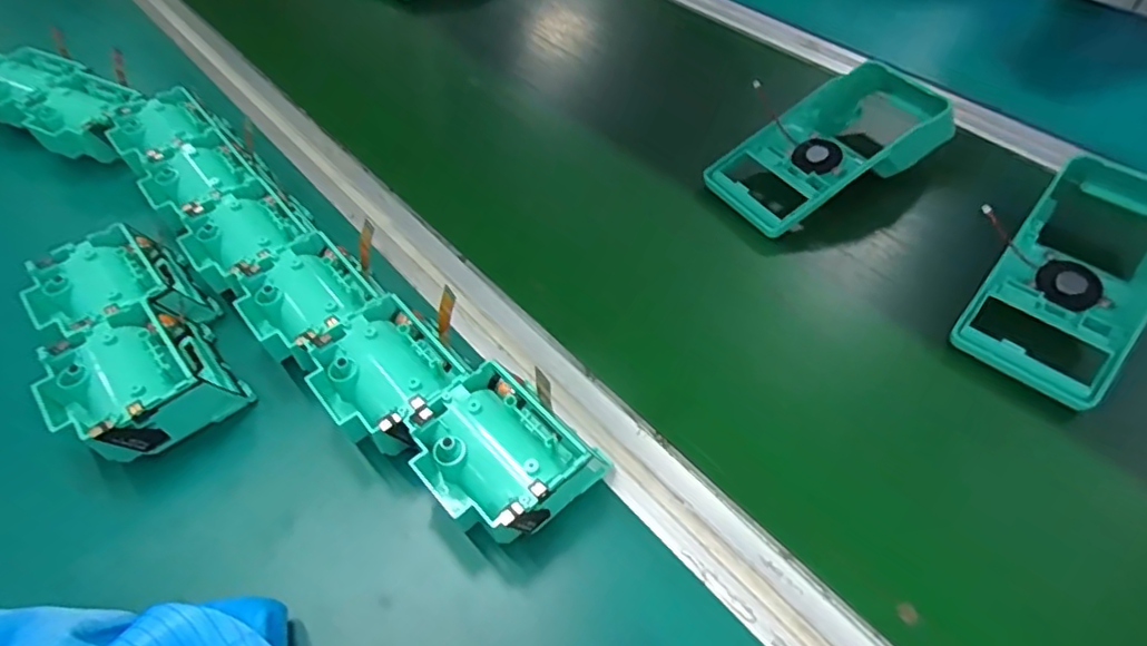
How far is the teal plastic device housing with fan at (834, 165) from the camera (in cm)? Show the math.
Edges: (724, 203), (931, 90)
Real span ~ 17.9 cm
Span in pixels = sqrt((931 - 724)**2 + (203 - 90)**2) = 236 px
Focal length ~ 640 px
Distance = focal length * real span / span in pixels = 640 * 17.9 / 236 = 48.5 cm
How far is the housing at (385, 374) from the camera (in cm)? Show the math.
Edges: (314, 347), (411, 445)
Real span ~ 7.3 cm
Span in pixels = sqrt((411 - 314)**2 + (445 - 347)**2) = 138 px
Distance = focal length * real span / span in pixels = 640 * 7.3 / 138 = 33.9 cm
